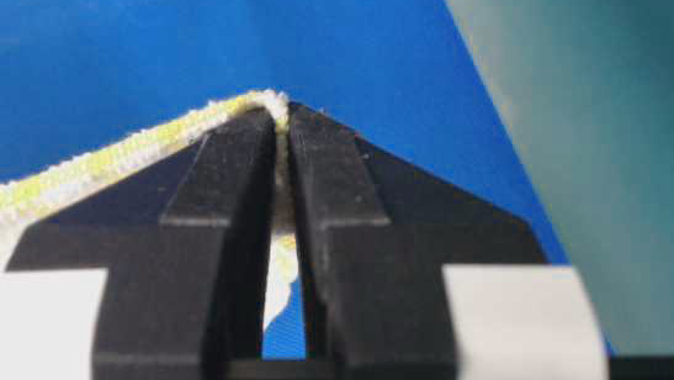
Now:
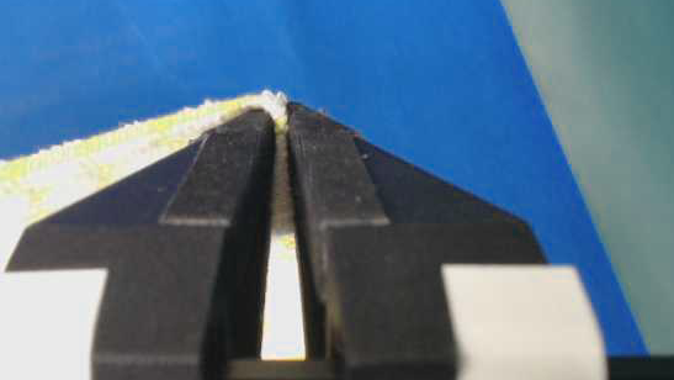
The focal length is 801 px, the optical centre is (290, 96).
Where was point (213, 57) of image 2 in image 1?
[165, 3]
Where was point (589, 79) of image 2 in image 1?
[499, 18]
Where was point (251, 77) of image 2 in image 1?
[199, 19]
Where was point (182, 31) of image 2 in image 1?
out of view
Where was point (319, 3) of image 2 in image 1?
out of view
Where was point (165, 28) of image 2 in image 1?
out of view
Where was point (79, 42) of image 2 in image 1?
out of view
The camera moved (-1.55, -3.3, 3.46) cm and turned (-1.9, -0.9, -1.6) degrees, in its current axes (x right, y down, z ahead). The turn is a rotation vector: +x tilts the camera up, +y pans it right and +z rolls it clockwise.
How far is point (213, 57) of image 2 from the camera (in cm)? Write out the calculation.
Match in image 1: (165, 3)
Lens distortion: small
Corrected for the turn = (165, 3) rotated by (1.9, 0.9, 1.6) degrees = (180, -27)
Disparity in y = -27 - 57 = -84 px
Pixels from centre = -27 - 96 = -123 px
Depth = (focal length × move down - pixels from centre × move ahead) / disparity = (801 × (-3.3) - (-123) × 3.46) / (-84) = (-2643.3 - (-425.58)) / (-84) = -2217.72 / (-84) = 26.4 cm
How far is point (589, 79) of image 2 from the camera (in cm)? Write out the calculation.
Match in image 1: (499, 18)
Lens distortion: small
Corrected for the turn = (499, 18) rotated by (1.9, 0.9, 1.6) degrees = (516, -3)
Disparity in y = -3 - 79 = -82 px
Pixels from centre = -3 - 96 = -99 px
Depth = (focal length × move down - pixels from centre × move ahead) / disparity = (801 × (-3.3) - (-99) × 3.46) / (-82) = (-2643.3 - (-342.54)) / (-82) = -2300.76 / (-82) = 28.1 cm
